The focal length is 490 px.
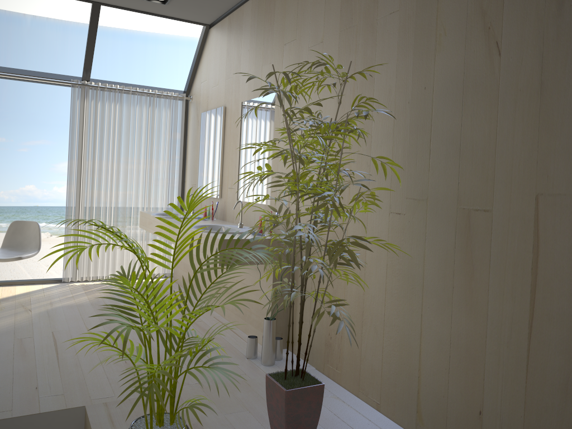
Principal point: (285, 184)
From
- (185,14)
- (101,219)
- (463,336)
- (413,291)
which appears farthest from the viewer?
(101,219)

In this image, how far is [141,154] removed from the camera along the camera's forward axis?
5.44 metres

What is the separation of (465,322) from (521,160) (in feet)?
2.37

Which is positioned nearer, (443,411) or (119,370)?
(443,411)

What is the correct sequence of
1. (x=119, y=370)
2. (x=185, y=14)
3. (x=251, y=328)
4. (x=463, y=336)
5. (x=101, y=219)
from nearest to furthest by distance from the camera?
(x=463, y=336) → (x=119, y=370) → (x=251, y=328) → (x=185, y=14) → (x=101, y=219)

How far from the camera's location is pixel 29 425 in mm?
2348

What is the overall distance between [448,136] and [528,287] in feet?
2.41

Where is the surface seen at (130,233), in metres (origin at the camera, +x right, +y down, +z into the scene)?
(-1.68, 0.52, 5.33)

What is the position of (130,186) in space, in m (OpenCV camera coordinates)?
(-1.67, 0.02, 5.33)

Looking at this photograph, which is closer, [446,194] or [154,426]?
[154,426]

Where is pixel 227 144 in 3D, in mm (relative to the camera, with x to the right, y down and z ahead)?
(-542, -370, 4590)

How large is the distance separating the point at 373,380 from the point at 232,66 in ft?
10.0

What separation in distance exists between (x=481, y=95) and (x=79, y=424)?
2.45 metres

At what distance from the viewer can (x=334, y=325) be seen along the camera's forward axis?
295 centimetres

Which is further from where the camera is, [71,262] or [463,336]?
[71,262]

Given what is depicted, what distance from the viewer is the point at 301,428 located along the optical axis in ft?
7.19

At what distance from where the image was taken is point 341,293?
291 centimetres

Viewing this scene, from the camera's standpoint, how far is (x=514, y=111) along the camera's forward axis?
1.93 metres

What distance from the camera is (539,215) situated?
5.98ft

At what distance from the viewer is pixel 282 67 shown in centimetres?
368

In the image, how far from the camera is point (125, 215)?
5.30 meters

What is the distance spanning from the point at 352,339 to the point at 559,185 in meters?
1.48

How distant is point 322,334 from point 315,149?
1.40 meters
